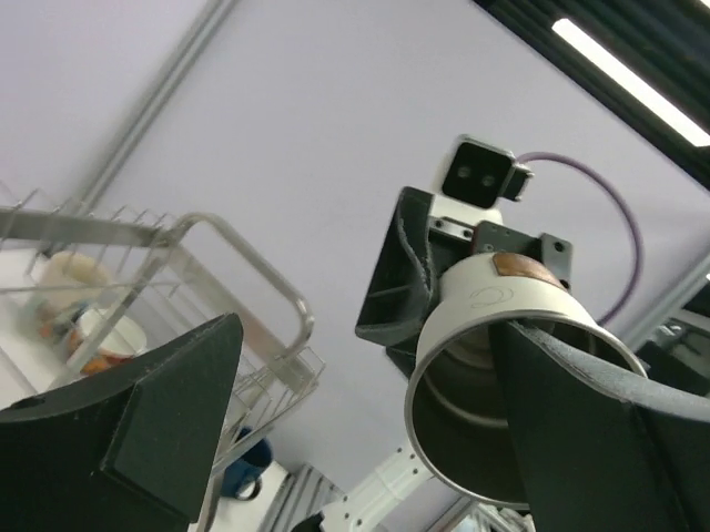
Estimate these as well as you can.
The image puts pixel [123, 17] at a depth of 70.2 cm.
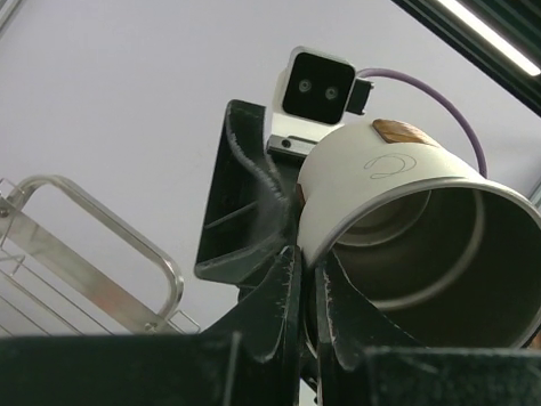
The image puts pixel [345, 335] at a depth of 7.6 cm.
